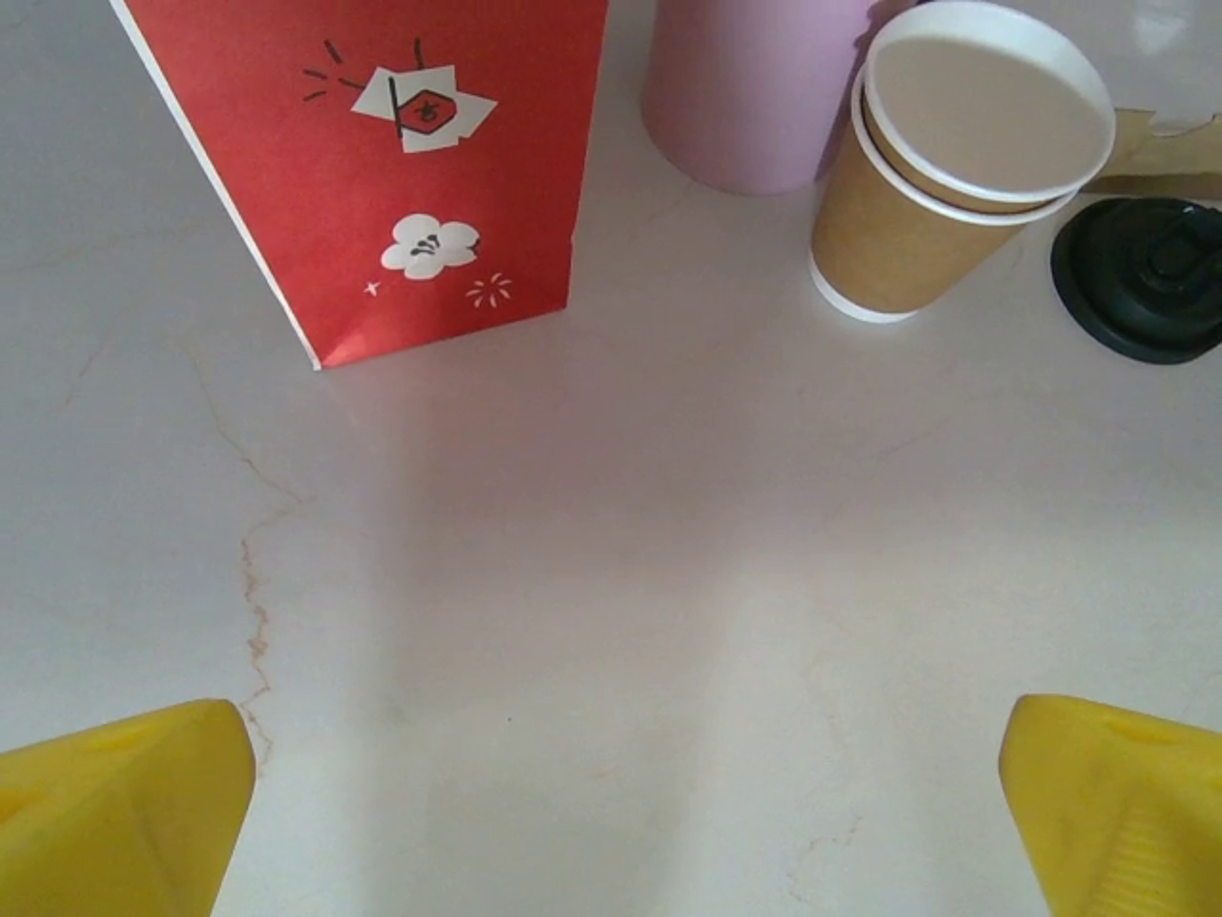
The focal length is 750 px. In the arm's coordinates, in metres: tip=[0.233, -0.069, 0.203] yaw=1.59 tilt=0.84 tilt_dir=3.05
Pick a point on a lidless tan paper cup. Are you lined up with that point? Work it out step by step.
Lidless tan paper cup: at (990, 113)
Spot straight below the gripper: (565, 752)
Error right in the image ≈ 0.139 m
Error up in the image ≈ 0.201 m
Image right, in the arm's axes = (cos(yaw), sin(yaw)) = (cos(1.59), sin(1.59)) = (-0.019, 1.000)
Image up, in the arm's axes = (-sin(yaw), cos(yaw)) = (-1.000, -0.019)
Move = error right × image right + error up × image up = 0.139 × (-0.019, 1.000) + 0.201 × (-1.000, -0.019) = (-0.204, 0.135) m
Goal = tip + move = (0.233, -0.069) + (-0.204, 0.135) = (0.029, 0.066) m
Length of the move = √((-0.204)² + 0.135²) = 0.245 m
Lined up (within 0.02 m)? 0.245 ≥ 0.02, so no
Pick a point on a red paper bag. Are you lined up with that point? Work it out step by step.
Red paper bag: at (388, 148)
Spot straight below the gripper: (565, 752)
Error right in the image ≈ -0.058 m
Error up in the image ≈ 0.160 m
Image right, in the arm's axes = (cos(yaw), sin(yaw)) = (cos(1.59), sin(1.59)) = (-0.019, 1.000)
Image up, in the arm's axes = (-sin(yaw), cos(yaw)) = (-1.000, -0.019)
Move = error right × image right + error up × image up = -0.058 × (-0.019, 1.000) + 0.160 × (-1.000, -0.019) = (-0.159, -0.061) m
Goal = tip + move = (0.233, -0.069) + (-0.159, -0.061) = (0.074, -0.130) m
Length of the move = √((-0.159)² + (-0.061)²) = 0.170 m
Lined up (within 0.02 m)? 0.170 ≥ 0.02, so no
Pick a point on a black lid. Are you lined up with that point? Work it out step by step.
Black lid: at (1135, 258)
Spot straight below the gripper: (565, 752)
Error right in the image ≈ 0.259 m
Error up in the image ≈ 0.209 m
Image right, in the arm's axes = (cos(yaw), sin(yaw)) = (cos(1.59), sin(1.59)) = (-0.019, 1.000)
Image up, in the arm's axes = (-sin(yaw), cos(yaw)) = (-1.000, -0.019)
Move = error right × image right + error up × image up = 0.259 × (-0.019, 1.000) + 0.209 × (-1.000, -0.019) = (-0.214, 0.255) m
Goal = tip + move = (0.233, -0.069) + (-0.214, 0.255) = (0.019, 0.186) m
Length of the move = √((-0.214)² + 0.255²) = 0.333 m
Lined up (within 0.02 m)? 0.333 ≥ 0.02, so no
